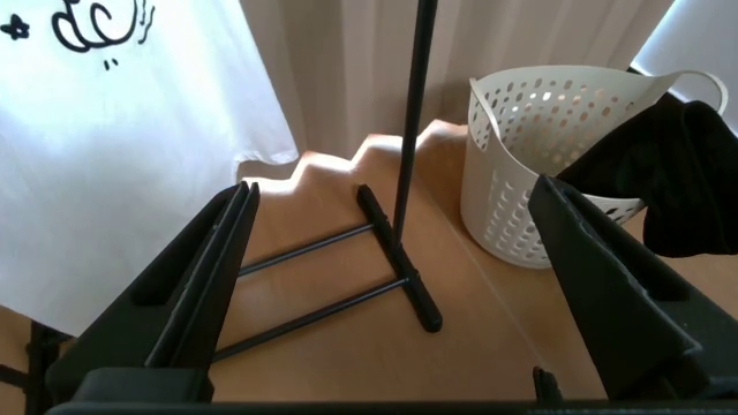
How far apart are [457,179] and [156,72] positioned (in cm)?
82.0

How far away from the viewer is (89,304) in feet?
1.227

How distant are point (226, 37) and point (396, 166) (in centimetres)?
67.7

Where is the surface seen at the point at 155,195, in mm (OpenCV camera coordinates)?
(-240, -13, 428)

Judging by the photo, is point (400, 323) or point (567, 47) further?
point (567, 47)

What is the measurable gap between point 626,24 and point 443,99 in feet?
1.924

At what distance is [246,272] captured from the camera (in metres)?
0.878

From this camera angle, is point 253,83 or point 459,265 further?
point 459,265

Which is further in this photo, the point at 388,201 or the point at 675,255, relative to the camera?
the point at 388,201

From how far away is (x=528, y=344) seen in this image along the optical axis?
2.594 feet

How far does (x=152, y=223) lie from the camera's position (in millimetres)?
433

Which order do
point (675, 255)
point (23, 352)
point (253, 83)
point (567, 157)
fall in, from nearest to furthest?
point (253, 83) → point (675, 255) → point (23, 352) → point (567, 157)

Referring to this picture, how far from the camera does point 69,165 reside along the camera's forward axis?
1.038 feet

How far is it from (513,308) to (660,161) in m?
0.408

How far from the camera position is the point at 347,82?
0.811 m

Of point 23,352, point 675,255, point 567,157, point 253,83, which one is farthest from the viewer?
point 567,157

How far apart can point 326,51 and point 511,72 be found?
40.3 centimetres

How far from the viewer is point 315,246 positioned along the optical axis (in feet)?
3.014

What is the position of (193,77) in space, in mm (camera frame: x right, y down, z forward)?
(-225, -168, 490)

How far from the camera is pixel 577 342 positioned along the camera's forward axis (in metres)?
0.790

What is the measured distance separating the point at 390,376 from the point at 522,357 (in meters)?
0.276

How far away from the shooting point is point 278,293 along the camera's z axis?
2.819ft

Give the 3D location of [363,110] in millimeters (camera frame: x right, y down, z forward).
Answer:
(-7, -239, 936)
